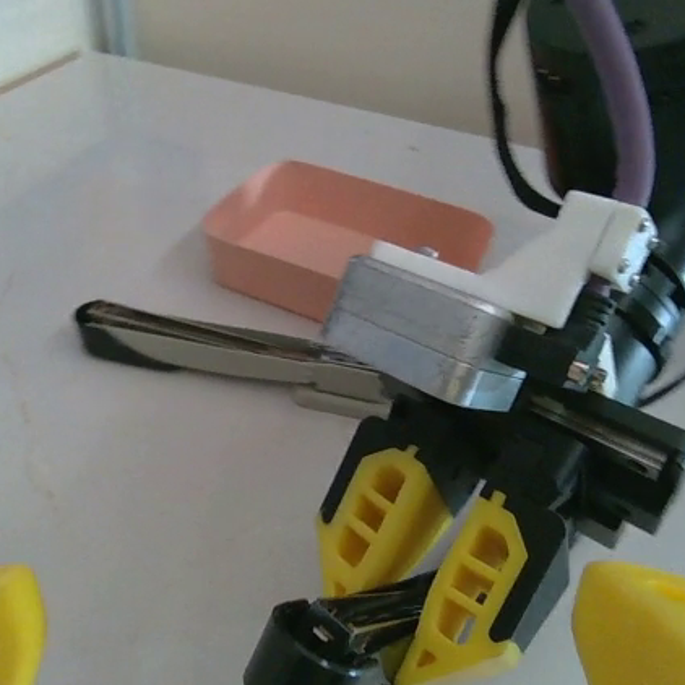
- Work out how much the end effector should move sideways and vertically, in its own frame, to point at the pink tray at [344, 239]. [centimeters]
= right by 3.2 and down by 5.9
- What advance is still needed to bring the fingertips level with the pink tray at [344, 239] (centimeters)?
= 41.9
